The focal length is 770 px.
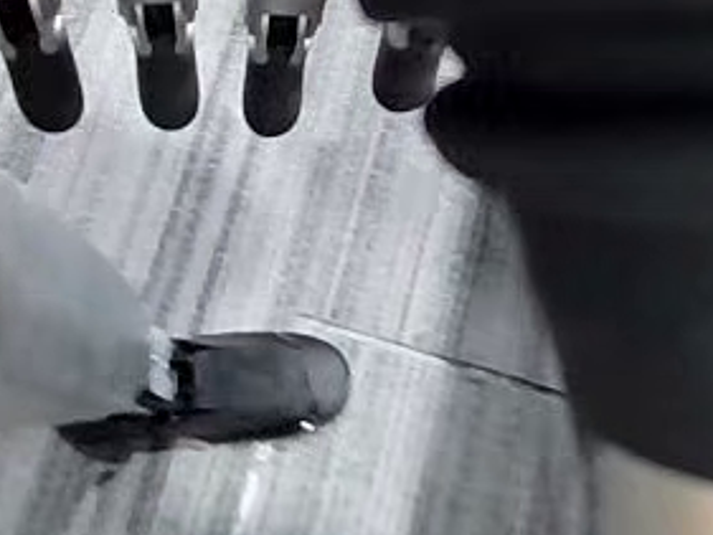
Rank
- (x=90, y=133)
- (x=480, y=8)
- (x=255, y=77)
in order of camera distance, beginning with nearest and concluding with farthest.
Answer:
(x=480, y=8) < (x=255, y=77) < (x=90, y=133)

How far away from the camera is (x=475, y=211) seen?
0.572 metres

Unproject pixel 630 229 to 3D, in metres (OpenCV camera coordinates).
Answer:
(0.021, -0.003, 0.065)

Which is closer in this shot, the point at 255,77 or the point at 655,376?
the point at 655,376

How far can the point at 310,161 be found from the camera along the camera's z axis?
22.01 inches

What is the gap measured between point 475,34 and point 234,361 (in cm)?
42.0

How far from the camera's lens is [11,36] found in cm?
12.7

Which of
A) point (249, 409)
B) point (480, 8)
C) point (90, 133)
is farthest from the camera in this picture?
point (90, 133)

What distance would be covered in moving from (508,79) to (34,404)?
0.727 feet

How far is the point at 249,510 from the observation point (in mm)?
517

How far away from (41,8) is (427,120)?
0.268 feet

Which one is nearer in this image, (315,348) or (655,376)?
(655,376)

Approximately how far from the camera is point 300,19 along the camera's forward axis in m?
0.156

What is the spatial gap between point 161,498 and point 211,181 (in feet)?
0.720

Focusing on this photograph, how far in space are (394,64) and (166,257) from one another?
386 millimetres

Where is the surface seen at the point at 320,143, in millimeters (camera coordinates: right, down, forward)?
(-26, -92, 562)

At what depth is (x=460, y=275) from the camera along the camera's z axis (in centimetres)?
56.3

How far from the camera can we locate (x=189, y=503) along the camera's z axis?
0.511 meters

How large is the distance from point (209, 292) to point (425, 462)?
0.597 feet

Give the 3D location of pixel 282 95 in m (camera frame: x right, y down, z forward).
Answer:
(-0.017, -0.040, 0.177)

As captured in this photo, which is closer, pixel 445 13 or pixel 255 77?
pixel 445 13

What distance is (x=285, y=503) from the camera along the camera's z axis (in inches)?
20.48

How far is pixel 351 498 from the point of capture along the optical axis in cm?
52.7
